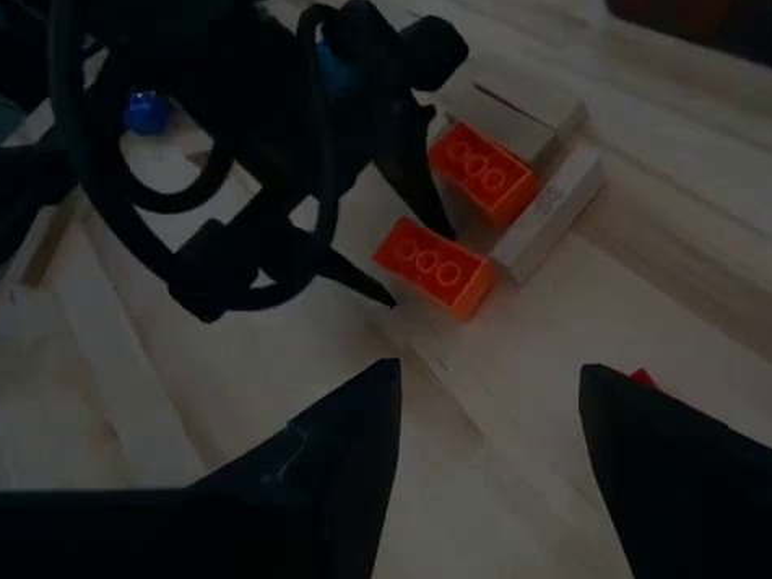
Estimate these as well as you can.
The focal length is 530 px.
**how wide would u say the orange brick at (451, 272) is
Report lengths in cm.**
approximately 3.1 cm

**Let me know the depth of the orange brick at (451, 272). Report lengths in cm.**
approximately 28.4 cm

